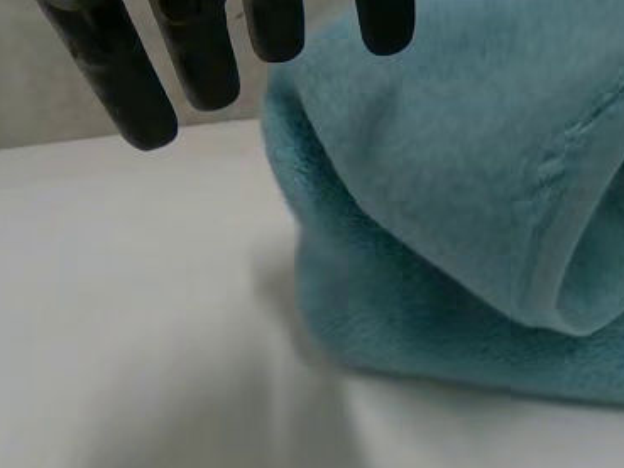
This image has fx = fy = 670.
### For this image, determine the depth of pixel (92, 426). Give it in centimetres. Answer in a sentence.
From the viewpoint of this photo, pixel (92, 426) is 24.4 centimetres away.

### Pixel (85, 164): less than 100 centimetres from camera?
yes

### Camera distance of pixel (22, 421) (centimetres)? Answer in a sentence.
The estimated depth of pixel (22, 421) from the camera is 25.3 centimetres.

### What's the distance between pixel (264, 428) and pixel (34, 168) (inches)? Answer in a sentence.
The actual distance between pixel (264, 428) and pixel (34, 168) is close to 18.2 inches.

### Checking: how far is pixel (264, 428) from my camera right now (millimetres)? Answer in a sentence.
Along the camera's viewing axis, pixel (264, 428) is 226 millimetres out.

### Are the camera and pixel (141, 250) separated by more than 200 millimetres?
yes

